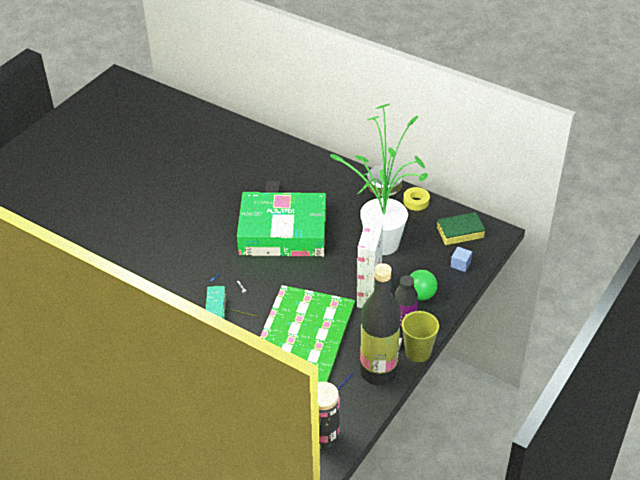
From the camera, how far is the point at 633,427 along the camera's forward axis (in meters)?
2.96

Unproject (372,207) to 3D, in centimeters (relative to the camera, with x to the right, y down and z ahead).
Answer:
(11.9, -7.4, 235.1)

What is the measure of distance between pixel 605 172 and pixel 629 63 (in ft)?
2.34

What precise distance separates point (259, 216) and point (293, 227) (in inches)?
3.44

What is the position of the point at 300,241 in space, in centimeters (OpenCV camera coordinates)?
(-4.4, 0.3, 234.3)

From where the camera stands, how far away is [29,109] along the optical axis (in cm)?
389.8

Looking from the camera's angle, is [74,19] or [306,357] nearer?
[306,357]

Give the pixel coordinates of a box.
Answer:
[282, 224]

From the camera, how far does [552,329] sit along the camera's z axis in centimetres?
322.9

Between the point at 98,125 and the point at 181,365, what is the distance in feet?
3.71

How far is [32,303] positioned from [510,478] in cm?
99.4

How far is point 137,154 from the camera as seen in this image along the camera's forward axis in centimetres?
264.3

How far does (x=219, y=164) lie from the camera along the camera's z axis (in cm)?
261.1

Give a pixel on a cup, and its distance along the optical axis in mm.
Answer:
[419, 335], 2171 mm

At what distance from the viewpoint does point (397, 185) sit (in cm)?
250.3

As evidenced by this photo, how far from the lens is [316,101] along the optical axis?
280.2 cm

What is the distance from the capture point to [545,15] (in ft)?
14.74

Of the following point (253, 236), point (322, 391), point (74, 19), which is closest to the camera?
point (322, 391)

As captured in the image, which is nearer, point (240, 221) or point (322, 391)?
point (322, 391)
